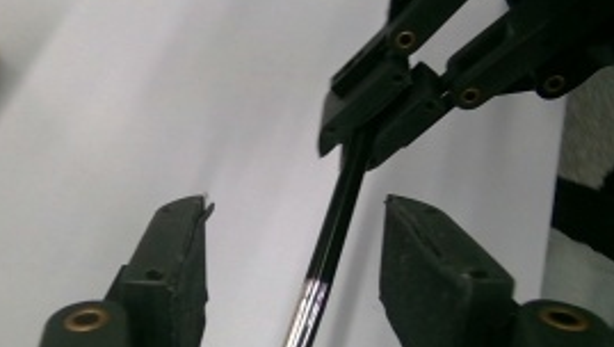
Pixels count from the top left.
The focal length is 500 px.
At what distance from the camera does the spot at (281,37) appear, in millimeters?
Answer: The spot at (281,37) sits about 294 millimeters away.
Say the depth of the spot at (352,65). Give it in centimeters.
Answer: Roughly 16.7 centimeters.
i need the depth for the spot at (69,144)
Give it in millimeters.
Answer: Maybe 246 millimeters.
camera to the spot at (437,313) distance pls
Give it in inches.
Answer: The spot at (437,313) sits about 3.2 inches away.
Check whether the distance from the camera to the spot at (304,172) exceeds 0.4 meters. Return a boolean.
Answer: False
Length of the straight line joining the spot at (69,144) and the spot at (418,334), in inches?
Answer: The distance is about 8.6 inches.
